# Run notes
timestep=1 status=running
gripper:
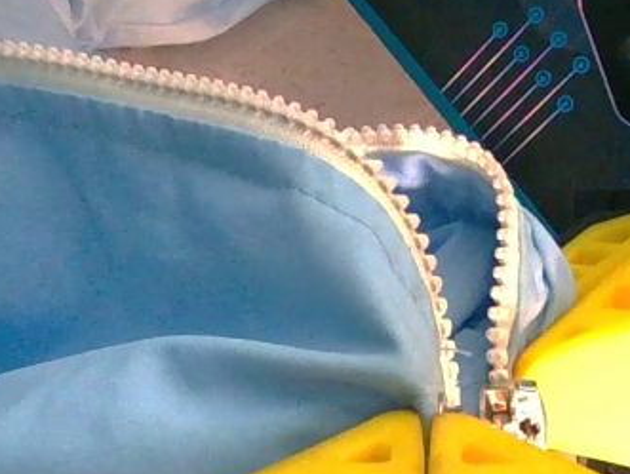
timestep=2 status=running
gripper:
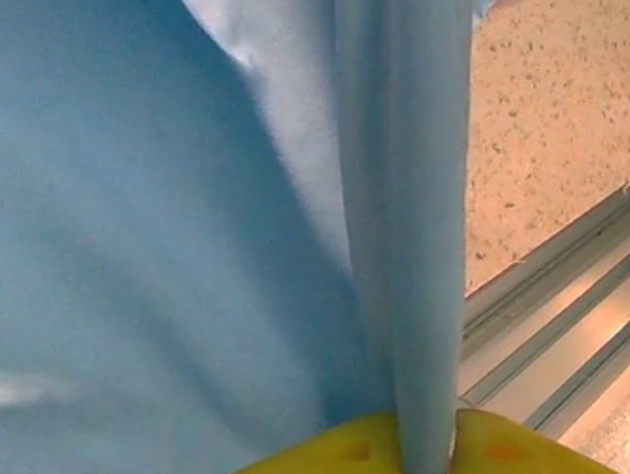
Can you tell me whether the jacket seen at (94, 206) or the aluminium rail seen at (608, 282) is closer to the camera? The jacket.
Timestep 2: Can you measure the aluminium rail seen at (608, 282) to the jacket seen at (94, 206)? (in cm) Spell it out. Twenty-four centimetres.
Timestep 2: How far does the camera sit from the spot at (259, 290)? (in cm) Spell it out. Twenty-two centimetres.
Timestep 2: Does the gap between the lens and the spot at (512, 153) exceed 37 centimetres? No.
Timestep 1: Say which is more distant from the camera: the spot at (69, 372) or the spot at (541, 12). The spot at (541, 12).
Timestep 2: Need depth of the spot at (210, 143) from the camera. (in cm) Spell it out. Twenty-one centimetres.
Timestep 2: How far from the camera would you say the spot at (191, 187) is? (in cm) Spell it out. Twenty-one centimetres.
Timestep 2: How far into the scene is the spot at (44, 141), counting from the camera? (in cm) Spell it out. Twenty centimetres.
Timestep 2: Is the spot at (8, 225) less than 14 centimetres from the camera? No.
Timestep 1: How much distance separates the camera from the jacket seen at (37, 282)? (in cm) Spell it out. Thirteen centimetres.
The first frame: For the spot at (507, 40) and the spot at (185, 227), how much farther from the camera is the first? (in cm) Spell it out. Sixty-six centimetres.
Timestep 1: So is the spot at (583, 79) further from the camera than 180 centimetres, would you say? No.
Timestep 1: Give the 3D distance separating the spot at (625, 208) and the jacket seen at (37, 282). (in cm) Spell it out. Fourteen centimetres.
